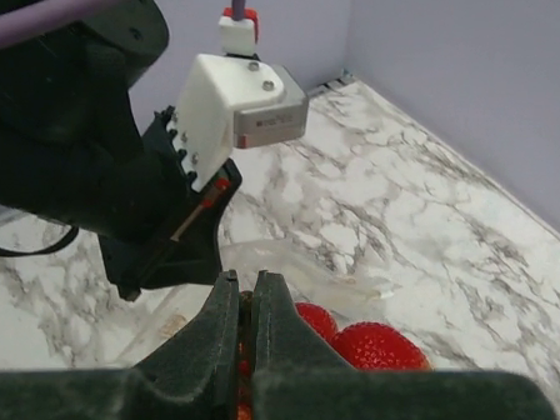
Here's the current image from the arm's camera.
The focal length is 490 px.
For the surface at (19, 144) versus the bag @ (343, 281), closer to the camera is the surface at (19, 144).
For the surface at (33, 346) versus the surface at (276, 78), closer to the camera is the surface at (276, 78).
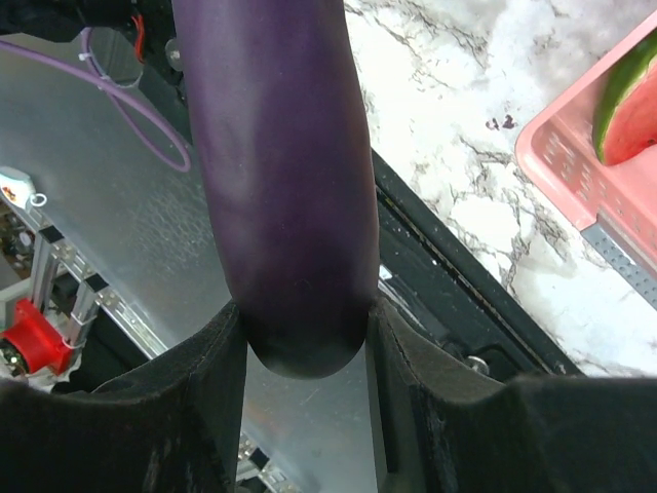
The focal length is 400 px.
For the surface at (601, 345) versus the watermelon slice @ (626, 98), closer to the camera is the watermelon slice @ (626, 98).
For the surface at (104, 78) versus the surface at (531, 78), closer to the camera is the surface at (531, 78).
